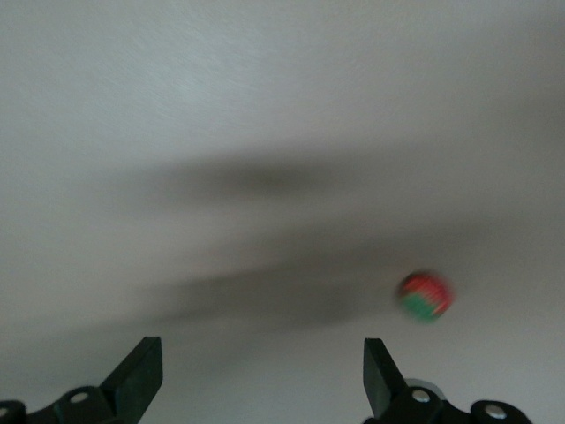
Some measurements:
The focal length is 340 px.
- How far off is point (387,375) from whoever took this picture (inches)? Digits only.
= 4.6
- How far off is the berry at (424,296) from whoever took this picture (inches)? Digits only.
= 9.1
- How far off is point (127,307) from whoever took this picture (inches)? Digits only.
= 8.7
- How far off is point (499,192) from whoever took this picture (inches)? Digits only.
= 9.4
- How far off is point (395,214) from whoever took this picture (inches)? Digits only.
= 9.1
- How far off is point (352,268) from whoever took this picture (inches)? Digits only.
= 9.3
